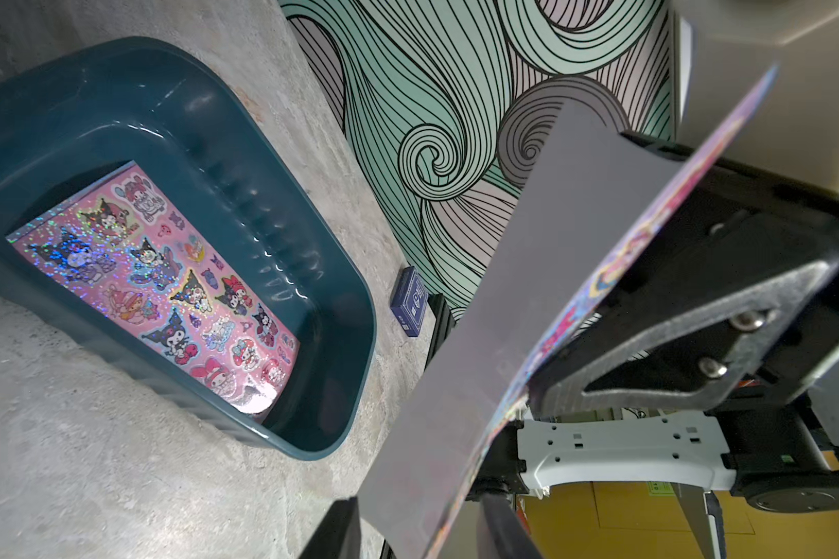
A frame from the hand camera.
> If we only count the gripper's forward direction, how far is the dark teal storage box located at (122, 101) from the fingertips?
17.2 cm
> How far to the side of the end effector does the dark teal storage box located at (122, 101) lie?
Left: 17.4 cm
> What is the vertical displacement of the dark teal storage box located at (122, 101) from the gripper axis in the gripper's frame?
Up: 10.1 cm
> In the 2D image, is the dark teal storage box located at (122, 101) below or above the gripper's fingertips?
Above
